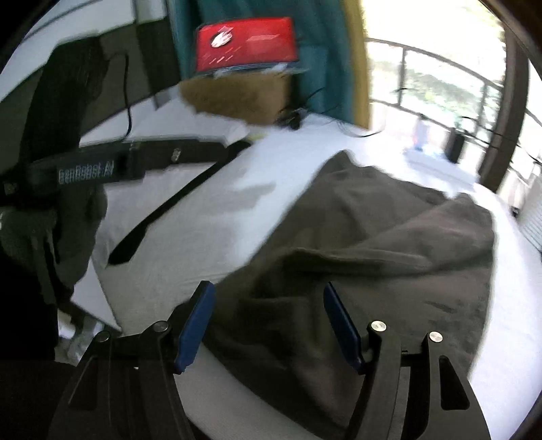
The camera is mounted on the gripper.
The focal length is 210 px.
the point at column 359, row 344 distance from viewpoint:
6.7 cm
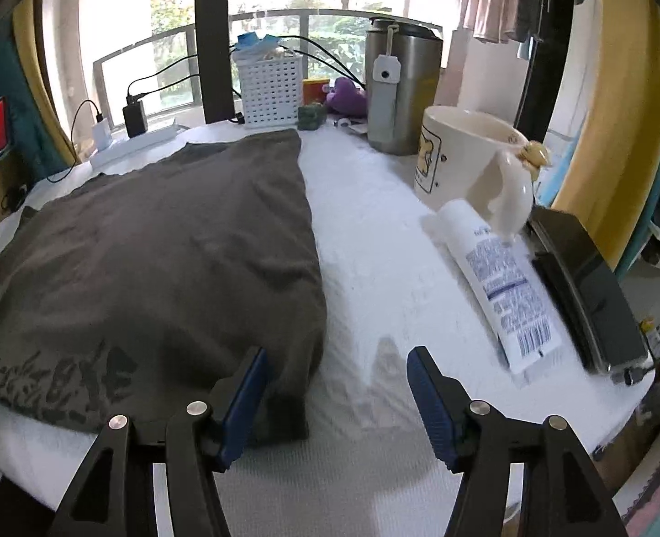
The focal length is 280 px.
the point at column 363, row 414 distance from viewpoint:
11.9 cm
